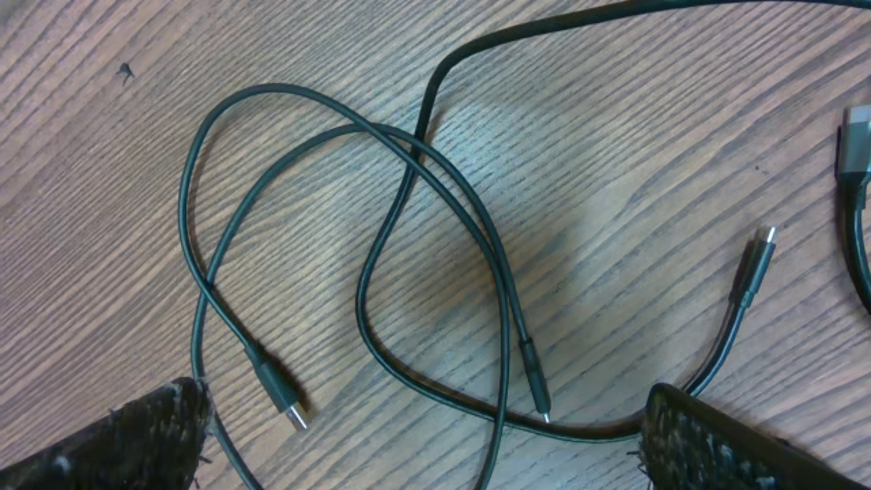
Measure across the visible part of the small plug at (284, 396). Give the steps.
True size: about 4.8 cm
Opposite edges: (254, 347), (305, 429)
Size in the image = sqrt((305 - 254)^2 + (429 - 347)^2) = 97 px
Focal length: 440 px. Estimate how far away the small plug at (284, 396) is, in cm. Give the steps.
Depth = focal length * true size / size in the image = 440 * 4.8 / 97 = 21.8 cm
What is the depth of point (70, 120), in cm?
22.8
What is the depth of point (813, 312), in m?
0.193
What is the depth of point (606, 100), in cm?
19.7
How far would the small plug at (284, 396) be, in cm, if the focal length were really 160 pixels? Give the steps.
Depth = focal length * true size / size in the image = 160 * 4.8 / 97 = 7.9 cm
